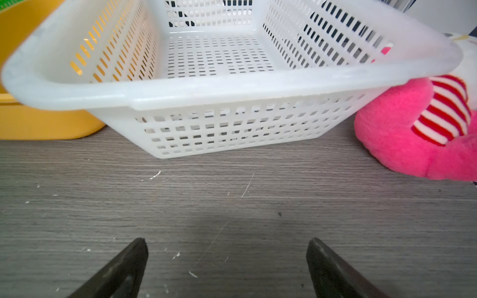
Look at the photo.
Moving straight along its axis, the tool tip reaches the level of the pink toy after 0.074m.
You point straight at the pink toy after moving 0.158m to the right and 0.041m up.
